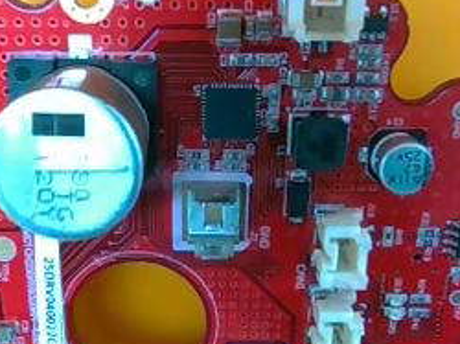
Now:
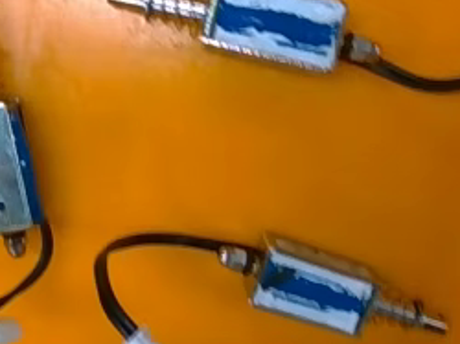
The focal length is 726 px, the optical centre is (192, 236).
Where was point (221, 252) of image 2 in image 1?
out of view
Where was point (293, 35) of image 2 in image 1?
out of view
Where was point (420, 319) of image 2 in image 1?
out of view
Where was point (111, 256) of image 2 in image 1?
out of view
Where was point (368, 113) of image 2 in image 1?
out of view
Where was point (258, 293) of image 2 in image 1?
out of view
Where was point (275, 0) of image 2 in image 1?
out of view
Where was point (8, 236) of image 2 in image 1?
out of view
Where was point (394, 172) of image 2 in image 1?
out of view
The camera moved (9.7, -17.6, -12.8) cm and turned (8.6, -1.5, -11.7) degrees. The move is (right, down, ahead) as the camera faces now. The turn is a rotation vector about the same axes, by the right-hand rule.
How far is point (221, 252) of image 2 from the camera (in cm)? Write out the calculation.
In image 1: out of view, so can't triangulate
Depth ~ 18.4 cm
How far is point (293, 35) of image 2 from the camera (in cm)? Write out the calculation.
In image 1: out of view, so can't triangulate
Depth ~ 15.8 cm
